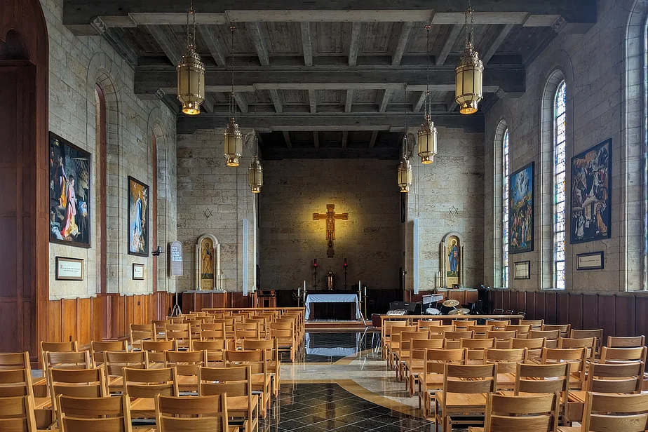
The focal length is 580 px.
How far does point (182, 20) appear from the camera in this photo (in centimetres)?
1256

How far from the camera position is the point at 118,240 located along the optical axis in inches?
593

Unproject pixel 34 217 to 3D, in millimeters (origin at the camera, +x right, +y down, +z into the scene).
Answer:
(-5295, 19, 10594)

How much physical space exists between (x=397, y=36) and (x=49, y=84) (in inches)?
337

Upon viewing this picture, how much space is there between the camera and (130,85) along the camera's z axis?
16.3 metres

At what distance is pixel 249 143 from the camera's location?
2189cm

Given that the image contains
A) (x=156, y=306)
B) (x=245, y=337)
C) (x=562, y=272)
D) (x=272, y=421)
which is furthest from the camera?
(x=156, y=306)

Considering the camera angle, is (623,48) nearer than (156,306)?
Yes

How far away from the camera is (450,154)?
21.7m

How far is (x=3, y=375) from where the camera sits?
5.29m

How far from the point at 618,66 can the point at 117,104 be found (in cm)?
1192

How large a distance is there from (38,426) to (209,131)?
57.9 ft

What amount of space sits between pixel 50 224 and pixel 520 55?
13.3m

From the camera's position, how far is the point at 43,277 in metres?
10.7

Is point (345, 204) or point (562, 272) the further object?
point (345, 204)

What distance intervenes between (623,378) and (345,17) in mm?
9323

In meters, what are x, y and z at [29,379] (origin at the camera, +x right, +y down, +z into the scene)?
(-2.69, 1.50, 5.30)

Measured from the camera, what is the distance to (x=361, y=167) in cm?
2761

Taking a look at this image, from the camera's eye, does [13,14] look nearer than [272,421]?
No

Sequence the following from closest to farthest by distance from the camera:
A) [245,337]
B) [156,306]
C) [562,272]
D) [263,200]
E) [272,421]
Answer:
1. [272,421]
2. [245,337]
3. [562,272]
4. [156,306]
5. [263,200]

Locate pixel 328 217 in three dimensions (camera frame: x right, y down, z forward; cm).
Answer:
(21, 5, 2723)

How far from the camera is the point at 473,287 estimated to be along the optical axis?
851 inches

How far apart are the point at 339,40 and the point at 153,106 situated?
6630mm
